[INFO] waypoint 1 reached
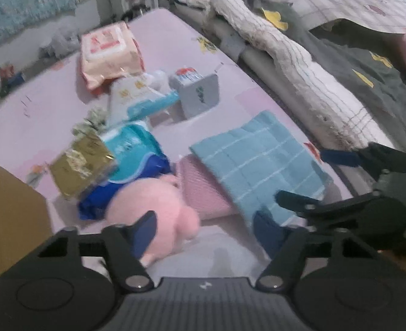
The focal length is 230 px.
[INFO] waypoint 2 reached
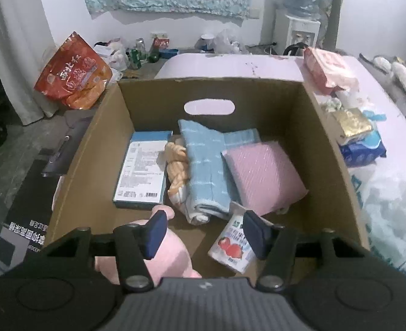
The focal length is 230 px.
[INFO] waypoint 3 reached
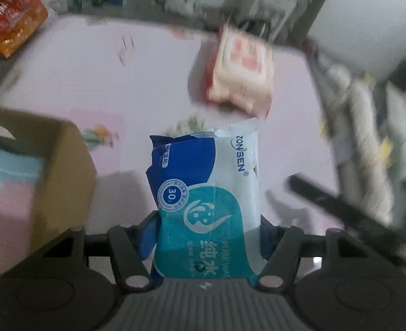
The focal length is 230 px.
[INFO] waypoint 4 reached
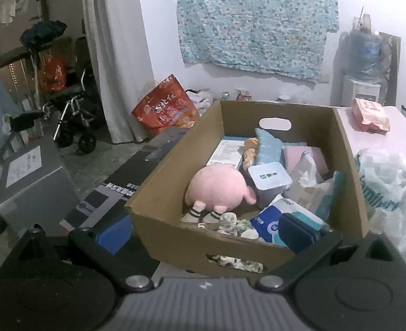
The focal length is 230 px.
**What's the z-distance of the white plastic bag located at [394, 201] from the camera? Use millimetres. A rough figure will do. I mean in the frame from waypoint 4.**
228 mm

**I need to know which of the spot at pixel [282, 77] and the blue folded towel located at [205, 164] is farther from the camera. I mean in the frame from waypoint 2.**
The spot at pixel [282, 77]

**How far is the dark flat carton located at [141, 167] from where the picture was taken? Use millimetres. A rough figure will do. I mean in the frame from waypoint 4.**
640 mm

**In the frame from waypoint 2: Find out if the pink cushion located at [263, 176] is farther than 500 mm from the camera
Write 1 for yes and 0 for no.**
0

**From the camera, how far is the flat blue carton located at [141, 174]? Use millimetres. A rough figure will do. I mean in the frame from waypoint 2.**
316 mm

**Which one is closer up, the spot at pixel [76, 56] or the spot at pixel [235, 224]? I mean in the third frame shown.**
The spot at pixel [235, 224]

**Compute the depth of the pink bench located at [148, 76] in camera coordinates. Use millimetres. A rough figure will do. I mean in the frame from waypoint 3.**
352 mm

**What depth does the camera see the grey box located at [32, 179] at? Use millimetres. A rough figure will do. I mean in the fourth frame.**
723 mm

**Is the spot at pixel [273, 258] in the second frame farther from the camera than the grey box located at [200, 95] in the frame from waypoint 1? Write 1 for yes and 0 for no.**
0

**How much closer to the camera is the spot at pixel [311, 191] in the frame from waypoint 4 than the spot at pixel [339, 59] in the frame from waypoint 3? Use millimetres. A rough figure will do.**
1208 mm

